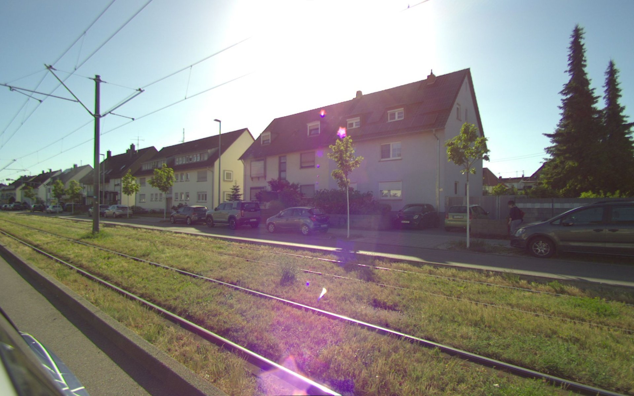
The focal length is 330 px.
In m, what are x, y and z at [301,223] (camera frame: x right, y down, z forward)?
(-0.57, 1.36, 17.32)

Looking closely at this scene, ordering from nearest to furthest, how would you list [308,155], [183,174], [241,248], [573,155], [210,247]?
[241,248], [210,247], [573,155], [308,155], [183,174]

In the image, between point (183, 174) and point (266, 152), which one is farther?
point (183, 174)

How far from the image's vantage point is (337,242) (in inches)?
561

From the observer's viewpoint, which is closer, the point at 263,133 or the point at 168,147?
the point at 263,133

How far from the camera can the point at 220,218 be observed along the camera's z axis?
21.9 metres

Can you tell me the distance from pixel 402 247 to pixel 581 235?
526cm

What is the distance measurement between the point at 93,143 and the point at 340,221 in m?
13.3

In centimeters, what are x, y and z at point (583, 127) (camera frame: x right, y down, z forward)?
(1807, -447, 2193)

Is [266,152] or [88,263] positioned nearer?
[88,263]

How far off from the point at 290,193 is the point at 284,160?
876cm

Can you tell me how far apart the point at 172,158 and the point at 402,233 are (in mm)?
43146

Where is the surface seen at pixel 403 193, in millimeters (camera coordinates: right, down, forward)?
(6649, -258, 23906)

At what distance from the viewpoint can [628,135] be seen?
833 inches

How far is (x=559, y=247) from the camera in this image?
993cm

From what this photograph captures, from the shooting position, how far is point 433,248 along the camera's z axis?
1227cm

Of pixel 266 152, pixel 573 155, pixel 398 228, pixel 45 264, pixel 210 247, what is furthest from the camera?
pixel 266 152

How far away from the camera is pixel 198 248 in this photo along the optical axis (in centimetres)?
1125

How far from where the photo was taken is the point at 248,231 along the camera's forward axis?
2016cm

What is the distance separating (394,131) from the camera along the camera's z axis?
78.2 ft

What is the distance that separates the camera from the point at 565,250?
991 cm

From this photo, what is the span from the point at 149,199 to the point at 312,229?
44248 mm

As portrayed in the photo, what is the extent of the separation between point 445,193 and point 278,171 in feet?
54.1
